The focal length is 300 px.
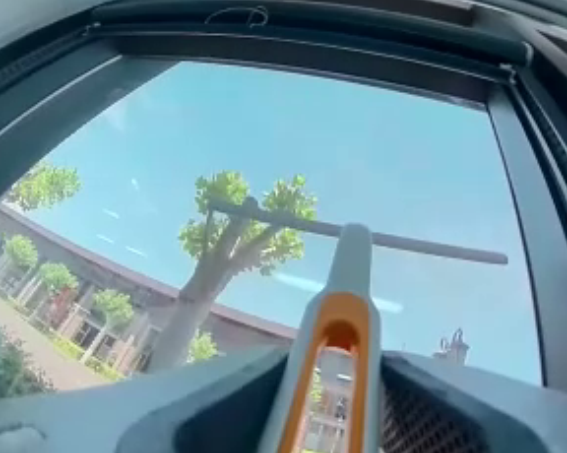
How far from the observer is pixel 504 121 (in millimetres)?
306

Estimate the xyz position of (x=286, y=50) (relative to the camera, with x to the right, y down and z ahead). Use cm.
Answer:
(-0.3, -26.8, 41.6)

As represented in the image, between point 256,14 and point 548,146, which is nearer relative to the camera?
point 548,146

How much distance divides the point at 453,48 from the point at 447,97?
90 millimetres

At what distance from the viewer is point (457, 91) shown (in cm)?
39.0

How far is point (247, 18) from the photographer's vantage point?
40.9cm

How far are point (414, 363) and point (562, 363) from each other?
152 millimetres

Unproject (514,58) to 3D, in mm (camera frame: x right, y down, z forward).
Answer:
(319, -238, 305)

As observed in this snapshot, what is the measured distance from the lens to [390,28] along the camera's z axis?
356 mm

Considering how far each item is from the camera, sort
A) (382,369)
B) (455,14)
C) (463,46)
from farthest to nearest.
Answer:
1. (455,14)
2. (463,46)
3. (382,369)

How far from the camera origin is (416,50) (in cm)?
34.9

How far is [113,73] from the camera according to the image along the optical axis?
594 mm

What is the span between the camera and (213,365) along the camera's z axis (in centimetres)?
8.5

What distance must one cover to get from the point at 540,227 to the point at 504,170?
139 millimetres

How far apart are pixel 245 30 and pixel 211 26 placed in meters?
0.06

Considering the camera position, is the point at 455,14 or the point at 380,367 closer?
the point at 380,367

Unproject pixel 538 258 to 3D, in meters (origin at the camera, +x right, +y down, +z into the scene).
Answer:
(0.206, 0.031, 0.191)

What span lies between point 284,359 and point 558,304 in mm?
198

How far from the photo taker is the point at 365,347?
93 millimetres

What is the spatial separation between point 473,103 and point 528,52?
0.391 feet

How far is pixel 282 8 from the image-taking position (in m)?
0.39

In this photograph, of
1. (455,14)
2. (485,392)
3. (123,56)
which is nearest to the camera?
(485,392)
